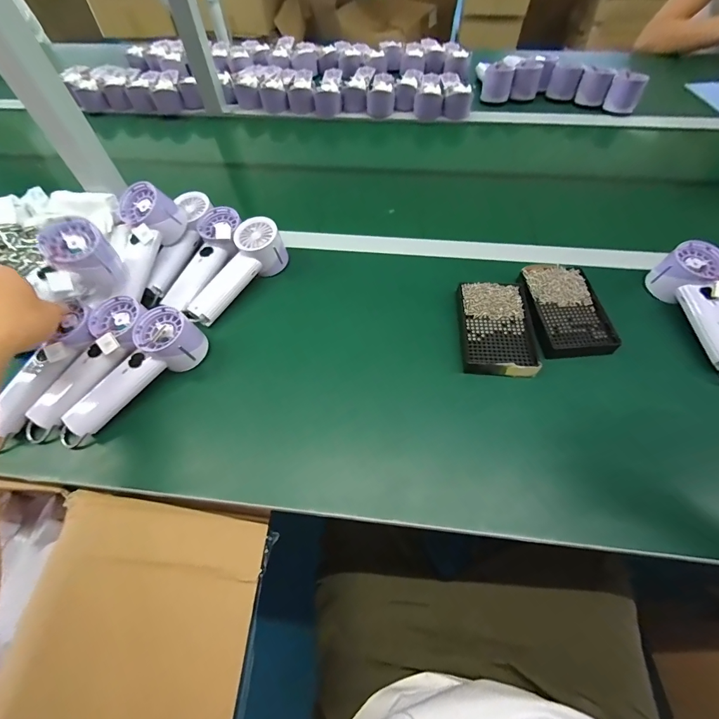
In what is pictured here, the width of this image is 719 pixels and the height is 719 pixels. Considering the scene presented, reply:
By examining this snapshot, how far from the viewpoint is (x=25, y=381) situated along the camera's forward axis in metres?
0.42

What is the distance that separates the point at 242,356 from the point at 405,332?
25.6 centimetres

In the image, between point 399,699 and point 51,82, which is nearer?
point 399,699

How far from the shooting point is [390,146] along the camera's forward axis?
89.3cm

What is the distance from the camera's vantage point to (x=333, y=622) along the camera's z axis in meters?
0.49

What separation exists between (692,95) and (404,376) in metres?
1.13

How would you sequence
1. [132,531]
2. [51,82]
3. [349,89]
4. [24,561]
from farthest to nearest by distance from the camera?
1. [349,89]
2. [24,561]
3. [51,82]
4. [132,531]

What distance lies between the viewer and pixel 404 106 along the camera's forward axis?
0.83m

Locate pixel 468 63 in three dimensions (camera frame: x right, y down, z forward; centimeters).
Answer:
(27.6, -75.3, 90.1)

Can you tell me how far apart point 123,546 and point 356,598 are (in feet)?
1.01

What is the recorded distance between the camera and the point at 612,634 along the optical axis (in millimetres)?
427

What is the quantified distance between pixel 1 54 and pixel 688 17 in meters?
1.61

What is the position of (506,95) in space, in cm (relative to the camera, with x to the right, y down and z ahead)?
(34.7, -62.2, 83.5)

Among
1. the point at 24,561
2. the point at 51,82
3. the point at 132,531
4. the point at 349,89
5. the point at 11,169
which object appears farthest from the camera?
the point at 11,169

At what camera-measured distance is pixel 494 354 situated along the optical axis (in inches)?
17.92

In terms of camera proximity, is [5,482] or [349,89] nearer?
[5,482]

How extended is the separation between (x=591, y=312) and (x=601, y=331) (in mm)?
33

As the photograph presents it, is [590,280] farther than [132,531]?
Yes

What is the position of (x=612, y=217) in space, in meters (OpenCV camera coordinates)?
(0.558, -0.314, 0.781)

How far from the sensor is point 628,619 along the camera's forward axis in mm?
439

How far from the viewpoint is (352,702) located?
1.379ft

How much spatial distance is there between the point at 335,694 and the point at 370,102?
1.08 metres

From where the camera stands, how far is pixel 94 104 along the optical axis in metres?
0.86
